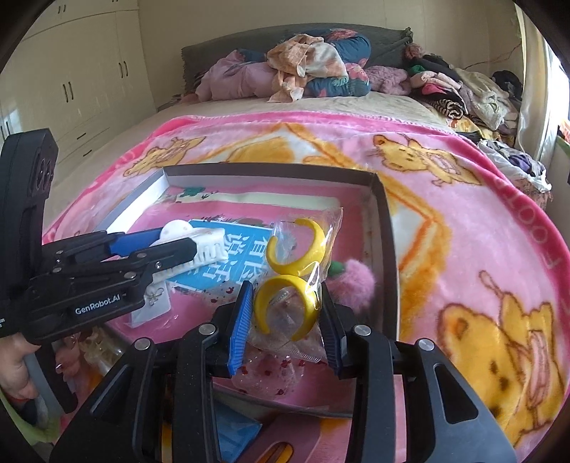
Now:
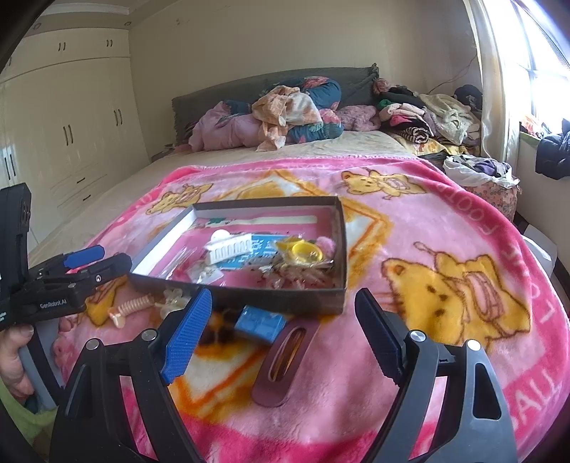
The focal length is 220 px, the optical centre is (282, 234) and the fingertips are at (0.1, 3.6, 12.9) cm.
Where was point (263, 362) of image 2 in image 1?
out of view
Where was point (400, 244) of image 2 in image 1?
[463, 273]
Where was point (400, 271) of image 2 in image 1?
[462, 331]
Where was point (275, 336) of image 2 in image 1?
[237, 456]
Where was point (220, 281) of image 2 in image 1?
[164, 318]
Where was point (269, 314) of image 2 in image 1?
[227, 424]
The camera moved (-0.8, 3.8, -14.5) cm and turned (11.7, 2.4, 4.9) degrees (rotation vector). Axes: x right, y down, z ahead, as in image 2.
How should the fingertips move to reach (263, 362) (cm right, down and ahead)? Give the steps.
Match in image 1: out of view, so can't triangulate
Depth by eye ≈ 16.8 cm
Right of the camera ≈ -1.7 cm
Down from the camera ≈ 11.2 cm
Offset = (right, down, depth) − fingertips = (-1.7, 11.2, 16.8) − (0.1, 3.6, 12.9) = (-1.8, 7.6, 3.9) cm
Is that point where the fingertips would close? no
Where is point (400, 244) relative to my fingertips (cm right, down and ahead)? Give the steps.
Match in image 1: (463, 273)
Lens distortion: too large to triangulate
Depth by eye ≈ 29.4 cm
Right of the camera ≈ 17.6 cm
Down from the camera ≈ 1.5 cm
Offset = (right, down, depth) − fingertips = (17.6, 1.5, 29.4) − (0.1, 3.6, 12.9) = (17.5, -2.1, 16.5) cm
Is that point where the fingertips would close? no
